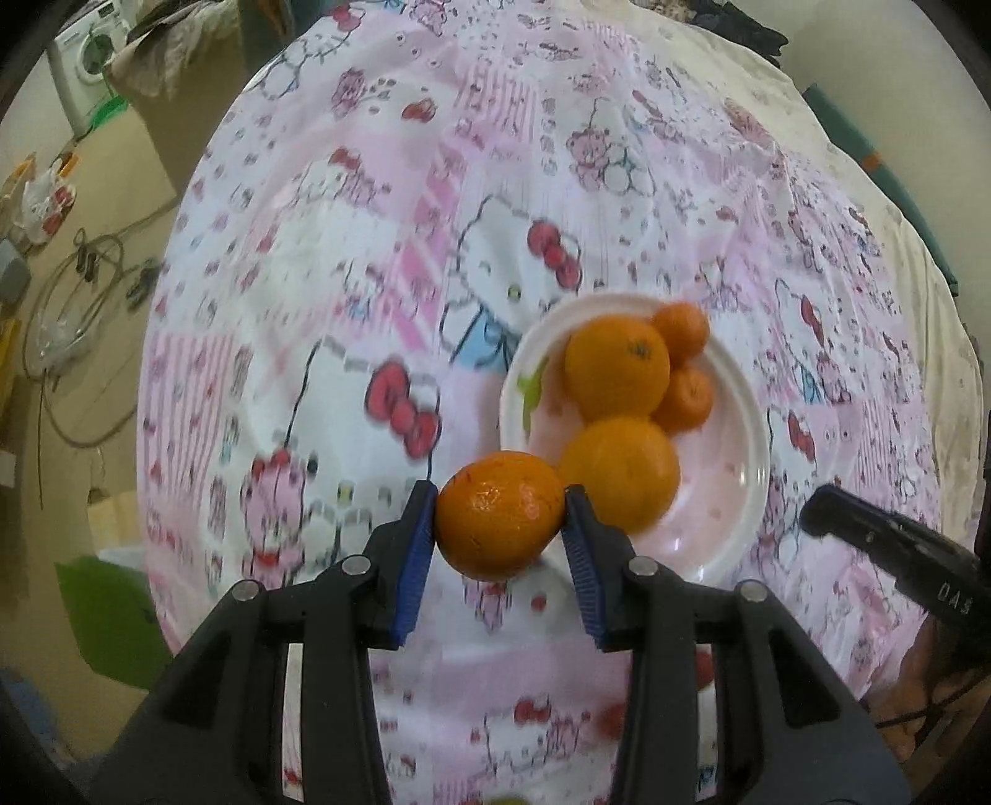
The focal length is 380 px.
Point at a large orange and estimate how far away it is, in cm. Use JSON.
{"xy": [500, 509], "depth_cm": 10.0}
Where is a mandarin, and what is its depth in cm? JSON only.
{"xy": [617, 367], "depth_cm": 18.9}
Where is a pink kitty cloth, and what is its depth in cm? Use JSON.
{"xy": [352, 286], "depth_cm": 18.0}
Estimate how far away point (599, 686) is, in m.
0.17
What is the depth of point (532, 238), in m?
0.25
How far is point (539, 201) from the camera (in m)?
0.26
